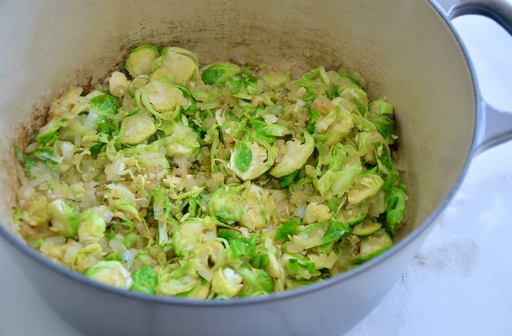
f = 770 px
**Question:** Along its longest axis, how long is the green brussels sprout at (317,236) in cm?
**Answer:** 3.7

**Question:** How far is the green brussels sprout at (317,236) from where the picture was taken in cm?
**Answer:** 42.9

